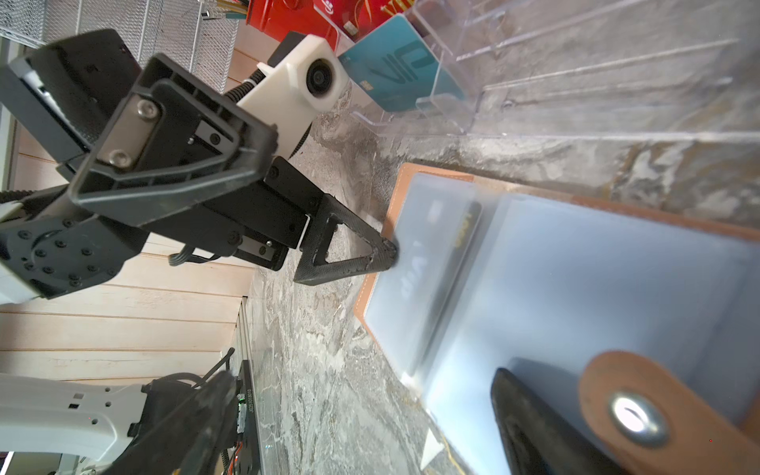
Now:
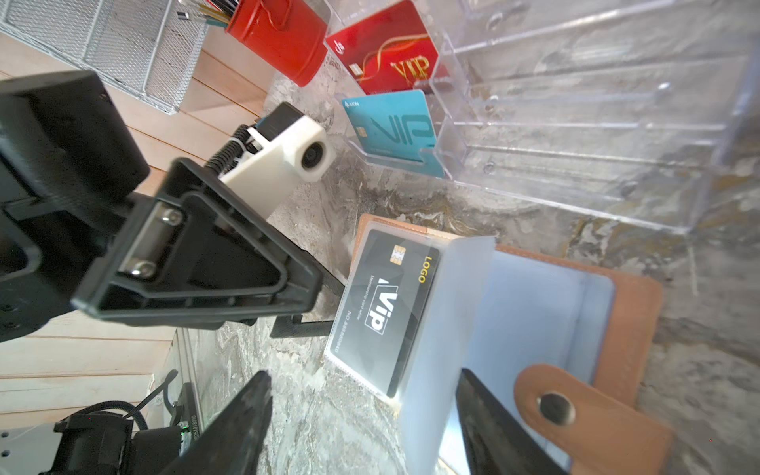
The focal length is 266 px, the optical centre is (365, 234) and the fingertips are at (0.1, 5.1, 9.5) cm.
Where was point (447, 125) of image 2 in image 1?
[449, 63]
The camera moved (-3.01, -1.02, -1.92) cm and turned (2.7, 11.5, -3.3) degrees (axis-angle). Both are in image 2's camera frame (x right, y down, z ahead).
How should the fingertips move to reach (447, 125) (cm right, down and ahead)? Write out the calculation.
In image 1: (449, 63)
Lens distortion: small
Without the rotation = (449, 63) rotated by (-2.7, -11.5, 3.3) degrees = (400, 90)
Parallax in x = 400 - 447 = -47 px
Pixels from centre = 400 - 365 = 35 px
Depth = (focal length × move right - pixels from centre × move ahead) / parallax = (266 × (-3.01) - 35 × (-1.92)) / (-47) = (-800.66 - (-67.2)) / (-47) = -733.46 / (-47) = 15.6 cm
Right of the camera ≈ 4.9 cm
Down from the camera ≈ -6.0 cm
Offset = (right, down, depth) - fingertips = (4.9, -6.0, 15.6) - (0.1, 5.1, 9.5) = (4.8, -11.1, 6.1) cm
Between the fingers? no
